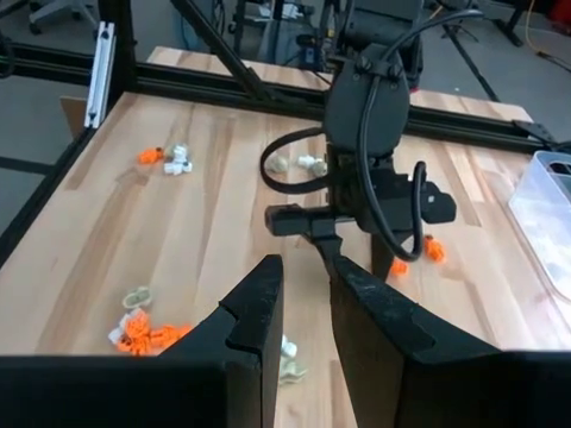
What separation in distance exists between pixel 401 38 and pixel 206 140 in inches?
13.23

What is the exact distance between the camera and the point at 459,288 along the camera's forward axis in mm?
436

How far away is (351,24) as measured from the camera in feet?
1.043

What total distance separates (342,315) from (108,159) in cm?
47.7

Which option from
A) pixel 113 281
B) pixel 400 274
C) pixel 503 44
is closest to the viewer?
pixel 113 281

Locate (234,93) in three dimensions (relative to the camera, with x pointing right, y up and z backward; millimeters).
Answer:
(-84, 200, -635)

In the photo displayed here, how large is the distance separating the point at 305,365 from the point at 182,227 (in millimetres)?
200

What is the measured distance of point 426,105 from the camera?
2.487 ft

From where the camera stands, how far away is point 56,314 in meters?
0.337

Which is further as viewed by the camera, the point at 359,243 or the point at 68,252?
the point at 359,243

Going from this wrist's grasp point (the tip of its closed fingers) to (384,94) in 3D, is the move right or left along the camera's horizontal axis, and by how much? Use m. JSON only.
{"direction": "right", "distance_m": 0.063}

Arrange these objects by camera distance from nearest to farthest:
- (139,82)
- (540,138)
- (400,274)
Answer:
(400,274) < (139,82) < (540,138)

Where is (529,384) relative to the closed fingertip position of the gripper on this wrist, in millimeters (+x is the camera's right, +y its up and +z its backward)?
(15, 2, 73)

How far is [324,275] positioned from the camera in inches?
16.47

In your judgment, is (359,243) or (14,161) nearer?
(359,243)

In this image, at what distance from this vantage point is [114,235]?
408 mm

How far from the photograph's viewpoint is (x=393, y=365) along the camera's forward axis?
2.57 inches

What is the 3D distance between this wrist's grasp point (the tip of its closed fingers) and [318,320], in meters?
0.283

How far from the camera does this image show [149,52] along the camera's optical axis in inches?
28.29

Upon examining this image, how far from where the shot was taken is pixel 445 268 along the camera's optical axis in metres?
0.455

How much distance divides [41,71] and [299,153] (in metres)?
0.431

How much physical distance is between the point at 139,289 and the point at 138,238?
7.8 centimetres

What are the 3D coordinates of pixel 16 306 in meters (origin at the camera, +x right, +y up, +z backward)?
(-0.241, -0.082, -0.335)

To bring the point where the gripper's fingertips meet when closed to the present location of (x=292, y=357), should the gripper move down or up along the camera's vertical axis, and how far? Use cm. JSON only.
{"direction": "down", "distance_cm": 10.9}

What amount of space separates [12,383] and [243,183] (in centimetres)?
47.5

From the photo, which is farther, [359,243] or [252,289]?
[359,243]

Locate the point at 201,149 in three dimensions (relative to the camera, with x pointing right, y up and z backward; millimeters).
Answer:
(-118, 91, -540)
